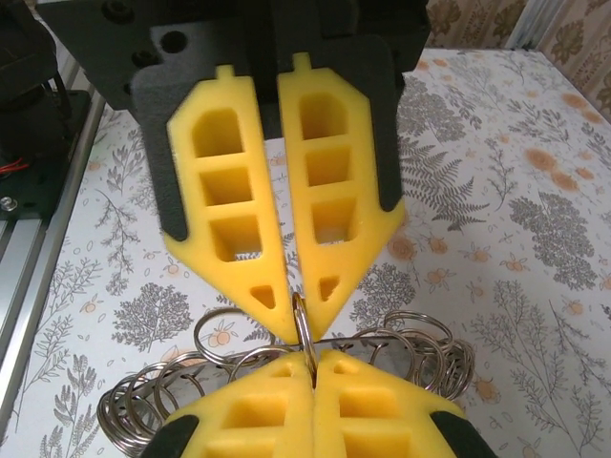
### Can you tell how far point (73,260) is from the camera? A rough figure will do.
About 33 centimetres

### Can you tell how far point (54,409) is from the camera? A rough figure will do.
About 26 centimetres

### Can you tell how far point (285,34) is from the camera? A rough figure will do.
About 8 centimetres

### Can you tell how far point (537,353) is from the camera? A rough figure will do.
About 32 centimetres

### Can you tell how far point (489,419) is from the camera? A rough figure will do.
About 28 centimetres

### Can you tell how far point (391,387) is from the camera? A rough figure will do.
About 7 centimetres

